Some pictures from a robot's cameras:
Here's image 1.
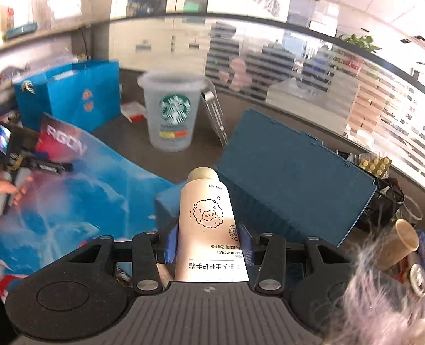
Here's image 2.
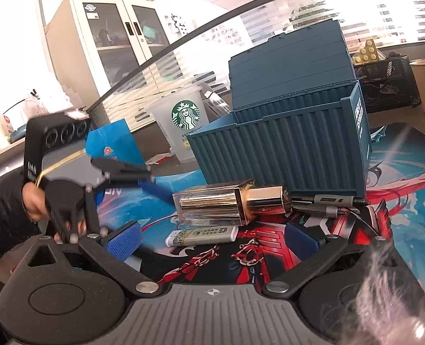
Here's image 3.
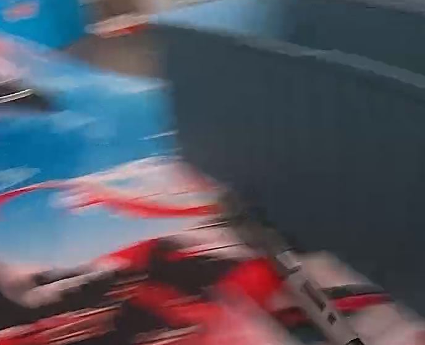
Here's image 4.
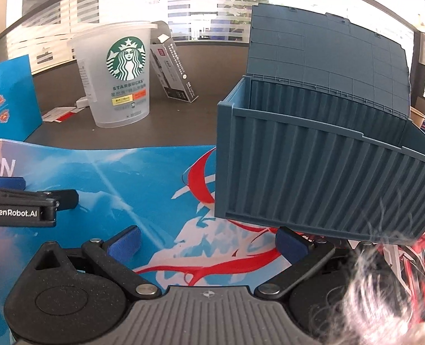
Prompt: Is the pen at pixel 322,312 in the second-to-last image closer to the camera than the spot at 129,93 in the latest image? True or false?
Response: True.

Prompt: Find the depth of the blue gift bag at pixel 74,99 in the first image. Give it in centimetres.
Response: Around 44 cm.

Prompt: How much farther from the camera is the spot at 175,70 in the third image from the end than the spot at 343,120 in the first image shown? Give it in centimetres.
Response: 27 cm.

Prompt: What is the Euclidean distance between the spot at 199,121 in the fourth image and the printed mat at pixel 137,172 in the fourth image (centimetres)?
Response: Around 16 cm.

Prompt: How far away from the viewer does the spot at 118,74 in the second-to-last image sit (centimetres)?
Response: Around 47 cm.

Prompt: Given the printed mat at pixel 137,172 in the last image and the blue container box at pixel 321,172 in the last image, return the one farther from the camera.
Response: The printed mat.

